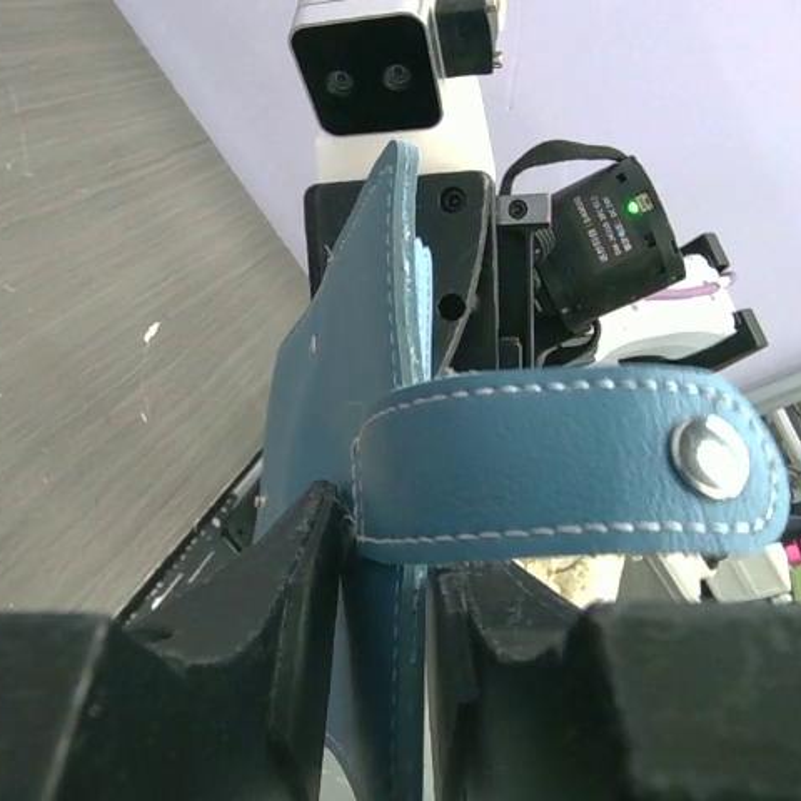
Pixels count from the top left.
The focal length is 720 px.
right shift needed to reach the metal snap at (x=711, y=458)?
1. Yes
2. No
1.
